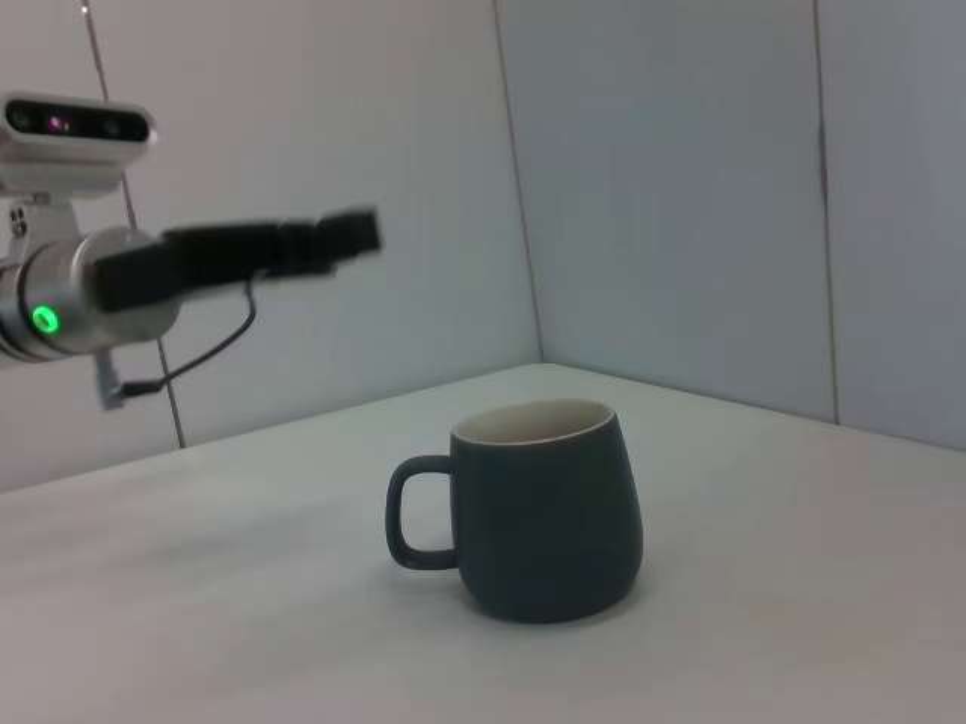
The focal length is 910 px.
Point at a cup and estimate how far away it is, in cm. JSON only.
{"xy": [548, 546], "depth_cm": 42.5}
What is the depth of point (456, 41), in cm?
93.2
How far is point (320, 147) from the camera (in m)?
0.89
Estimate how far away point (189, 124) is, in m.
0.84
